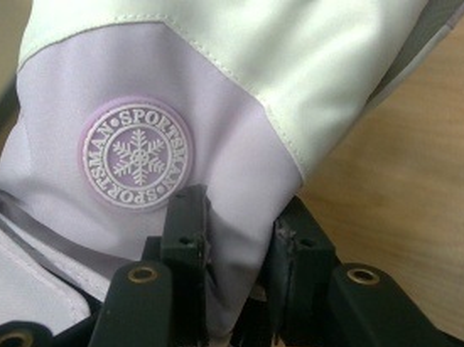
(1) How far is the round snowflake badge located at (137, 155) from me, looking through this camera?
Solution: 8.3 cm
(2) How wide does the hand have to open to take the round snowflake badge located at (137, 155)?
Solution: 2.3 cm
